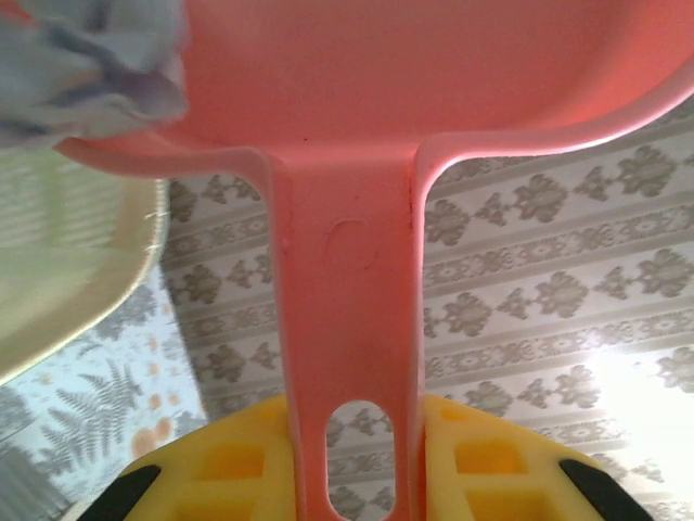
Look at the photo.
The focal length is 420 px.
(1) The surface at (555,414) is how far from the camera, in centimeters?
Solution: 62.6 centimeters, roughly.
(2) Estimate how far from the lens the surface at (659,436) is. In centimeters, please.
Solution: 60.3 centimeters.
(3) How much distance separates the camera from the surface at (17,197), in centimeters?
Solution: It's roughly 19.8 centimeters from the lens.
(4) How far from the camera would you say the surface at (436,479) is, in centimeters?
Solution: Looks like 6.0 centimeters.
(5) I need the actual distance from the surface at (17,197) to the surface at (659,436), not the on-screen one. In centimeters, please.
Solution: Close to 78.0 centimeters.
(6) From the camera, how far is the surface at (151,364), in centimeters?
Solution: About 57.7 centimeters.
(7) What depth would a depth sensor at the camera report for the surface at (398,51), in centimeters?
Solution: The depth is 9.5 centimeters.
